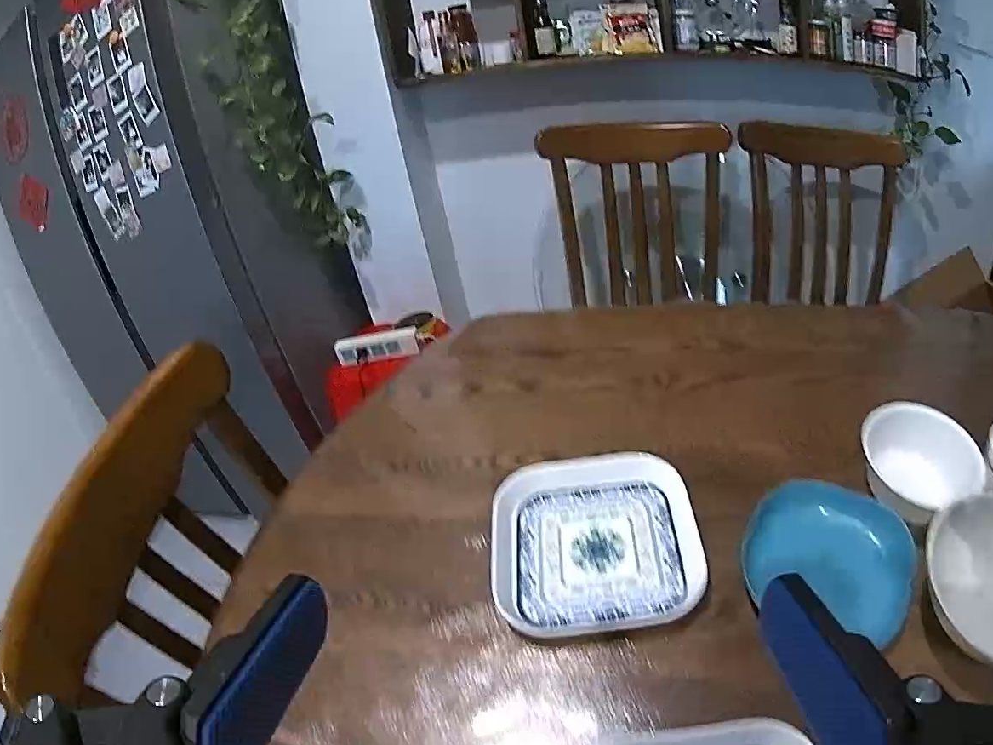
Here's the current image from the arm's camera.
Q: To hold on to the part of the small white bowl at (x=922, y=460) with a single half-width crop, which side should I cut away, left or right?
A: left
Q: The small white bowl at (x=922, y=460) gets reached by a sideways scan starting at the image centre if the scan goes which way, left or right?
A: right
